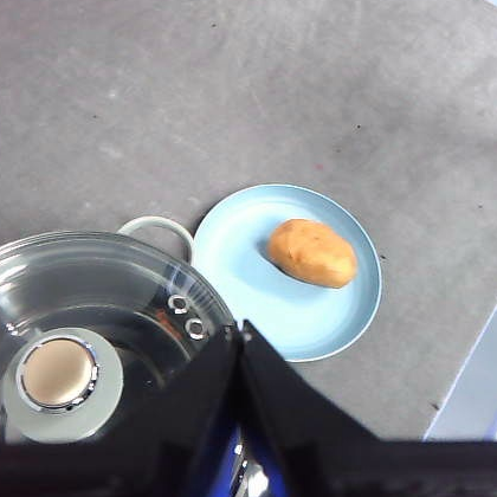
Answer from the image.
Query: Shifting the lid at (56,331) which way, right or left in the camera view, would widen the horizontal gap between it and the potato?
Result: Left.
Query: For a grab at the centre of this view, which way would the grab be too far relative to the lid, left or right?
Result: Right.
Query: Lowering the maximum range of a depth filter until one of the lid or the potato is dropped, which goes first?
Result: The potato.
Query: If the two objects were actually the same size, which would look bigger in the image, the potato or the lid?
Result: The lid.
